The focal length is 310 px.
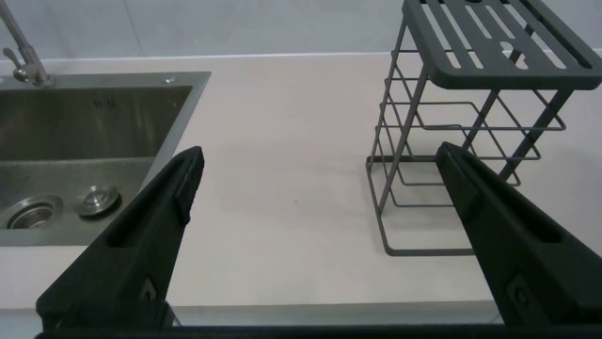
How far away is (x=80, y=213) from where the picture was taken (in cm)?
55.6

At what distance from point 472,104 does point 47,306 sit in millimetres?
584

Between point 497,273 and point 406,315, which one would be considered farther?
point 406,315

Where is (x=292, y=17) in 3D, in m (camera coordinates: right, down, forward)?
(-0.011, -0.339, 0.647)

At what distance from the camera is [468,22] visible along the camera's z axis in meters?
0.232

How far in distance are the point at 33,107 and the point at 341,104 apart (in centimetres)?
62.5

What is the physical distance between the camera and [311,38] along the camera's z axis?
2.223ft

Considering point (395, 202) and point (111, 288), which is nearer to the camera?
point (111, 288)

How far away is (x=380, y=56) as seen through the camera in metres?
0.666

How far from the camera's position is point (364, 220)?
0.345 m

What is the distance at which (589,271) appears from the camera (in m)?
0.069

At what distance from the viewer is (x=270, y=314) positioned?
28.4 centimetres

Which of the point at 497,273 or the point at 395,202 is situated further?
the point at 395,202

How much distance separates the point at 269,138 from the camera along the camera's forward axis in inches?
18.01

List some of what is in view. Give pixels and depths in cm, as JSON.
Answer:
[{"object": "rack", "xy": [489, 56], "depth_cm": 19.5}]

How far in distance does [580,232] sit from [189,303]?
418 mm

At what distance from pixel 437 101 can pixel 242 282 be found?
1.460 ft

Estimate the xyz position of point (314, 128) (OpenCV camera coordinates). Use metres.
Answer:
(0.027, -0.073, 0.475)
